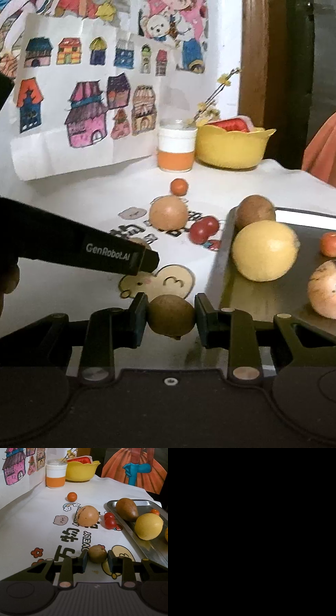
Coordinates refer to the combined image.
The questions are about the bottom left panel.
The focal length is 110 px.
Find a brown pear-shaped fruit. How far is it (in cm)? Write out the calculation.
Location: (127, 509)
Endpoints: (119, 516), (135, 504)
Span in pixels = √((135 − 119)² + (516 − 504)²) = 20 px
Actual span ≈ 5.0 cm
Distance from the camera = focal length × actual span / span in pixels = 110 × 5.0 / 20 = 27.5 cm
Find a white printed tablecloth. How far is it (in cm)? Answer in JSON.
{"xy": [22, 530], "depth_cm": 18.7}
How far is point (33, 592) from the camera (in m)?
0.047
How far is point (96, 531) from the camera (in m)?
0.228
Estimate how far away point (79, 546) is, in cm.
18.6
